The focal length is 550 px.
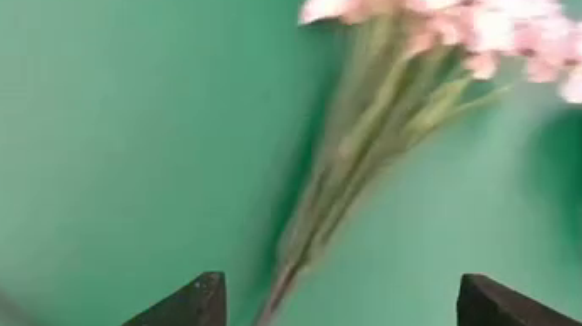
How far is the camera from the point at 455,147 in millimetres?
292

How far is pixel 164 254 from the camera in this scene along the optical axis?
0.703 ft

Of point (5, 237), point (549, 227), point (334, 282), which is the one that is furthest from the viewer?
point (549, 227)

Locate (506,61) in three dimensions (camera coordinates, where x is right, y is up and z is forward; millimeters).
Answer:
(124, 58, 322)

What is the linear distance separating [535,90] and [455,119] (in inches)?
2.66

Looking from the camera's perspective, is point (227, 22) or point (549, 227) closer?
point (227, 22)

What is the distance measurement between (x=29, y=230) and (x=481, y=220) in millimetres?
216

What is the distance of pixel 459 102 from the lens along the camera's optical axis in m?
0.296

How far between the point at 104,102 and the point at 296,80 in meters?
0.089

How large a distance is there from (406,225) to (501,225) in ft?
0.204

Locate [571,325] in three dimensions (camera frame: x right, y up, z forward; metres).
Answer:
(0.040, -0.024, 0.078)

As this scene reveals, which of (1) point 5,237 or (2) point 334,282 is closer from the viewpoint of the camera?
(1) point 5,237

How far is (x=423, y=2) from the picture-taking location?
25.0 centimetres

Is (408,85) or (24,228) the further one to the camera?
(408,85)

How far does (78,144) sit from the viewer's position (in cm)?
21.0

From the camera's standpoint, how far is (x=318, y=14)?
0.869 feet

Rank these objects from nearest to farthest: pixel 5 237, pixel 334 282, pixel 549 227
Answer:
pixel 5 237
pixel 334 282
pixel 549 227

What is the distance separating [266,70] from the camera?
254 mm

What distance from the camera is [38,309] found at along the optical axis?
0.623 ft

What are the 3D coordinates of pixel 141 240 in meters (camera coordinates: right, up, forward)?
(-0.059, -0.031, 0.212)

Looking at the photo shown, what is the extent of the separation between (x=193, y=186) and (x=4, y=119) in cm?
7.5

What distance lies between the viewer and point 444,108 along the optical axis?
276mm

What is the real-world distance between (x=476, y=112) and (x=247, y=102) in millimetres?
134
